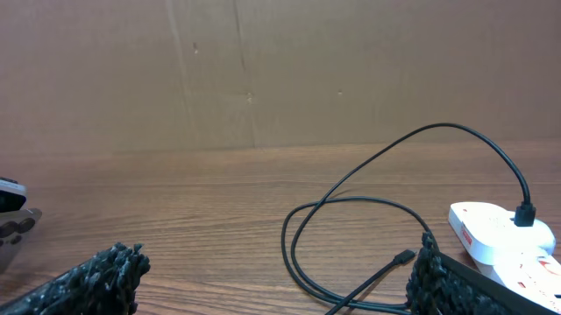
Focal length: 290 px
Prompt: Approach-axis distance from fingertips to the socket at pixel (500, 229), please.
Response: 14.8 cm.

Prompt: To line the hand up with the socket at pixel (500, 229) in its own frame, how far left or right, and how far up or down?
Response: Move the gripper 21.4 cm right and 10.6 cm down.

